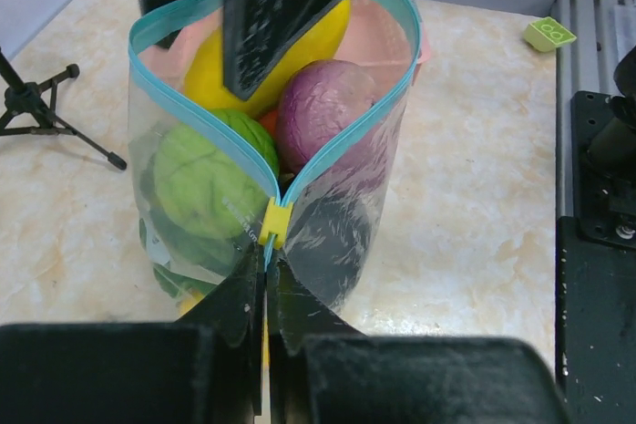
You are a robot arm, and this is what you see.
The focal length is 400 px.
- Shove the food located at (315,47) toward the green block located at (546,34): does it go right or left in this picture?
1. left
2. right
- 2.
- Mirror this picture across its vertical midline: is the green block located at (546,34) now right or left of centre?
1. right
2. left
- 2.
